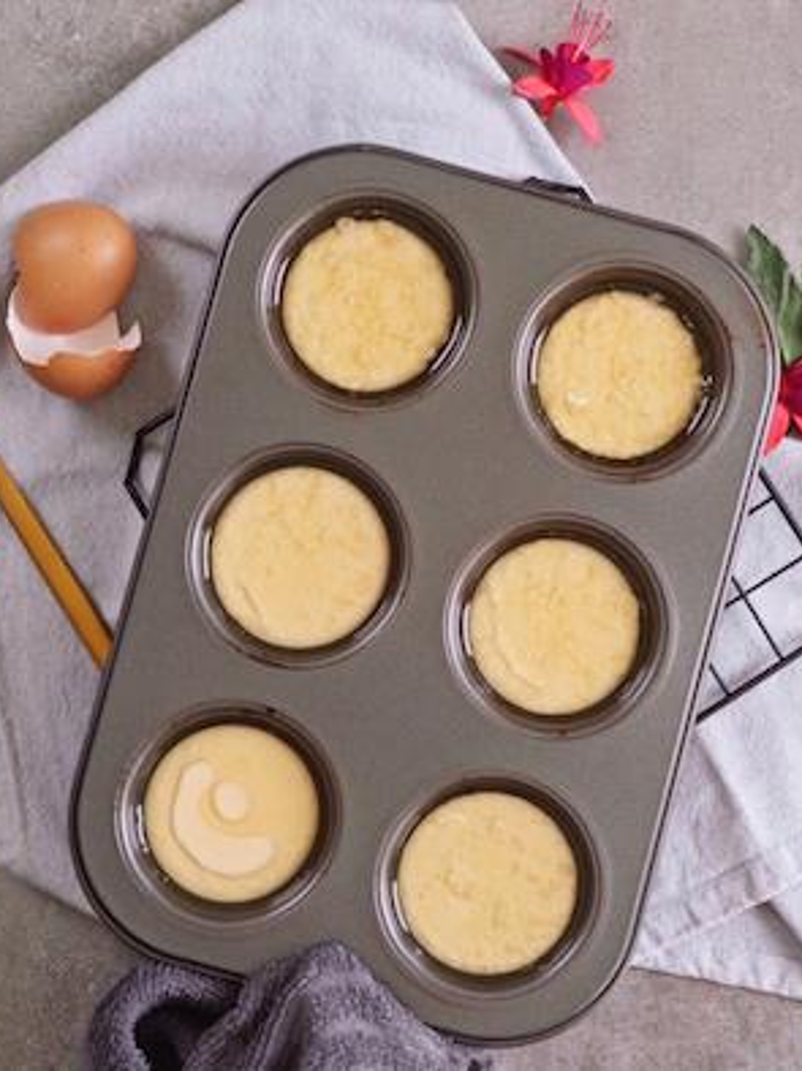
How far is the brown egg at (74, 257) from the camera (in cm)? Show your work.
Edge pixels: (73, 199), (73, 333)
Real span: about 4.7 cm
Apparent span = 333 - 199 = 134 px
Focal length: about 2370 px
Distance from the camera = focal length * real span / apparent span = 2370 * 4.7 / 134 = 83.1 cm
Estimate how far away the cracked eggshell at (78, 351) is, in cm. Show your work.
Edge pixels: (5, 319), (140, 348)
Real span: about 4.9 cm
Apparent span = sqrt((140 - 5)^2 + (348 - 319)^2) = 138 px
Distance from the camera = focal length * real span / apparent span = 2370 * 4.9 / 138 = 84.2 cm
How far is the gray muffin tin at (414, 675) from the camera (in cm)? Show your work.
Edge pixels: (459, 168), (239, 975)
Real span: about 26.8 cm
Apparent span = sqrt((459 - 239)^2 + (975 - 168)^2) = 836 px
Distance from the camera = focal length * real span / apparent span = 2370 * 26.8 / 836 = 76.0 cm
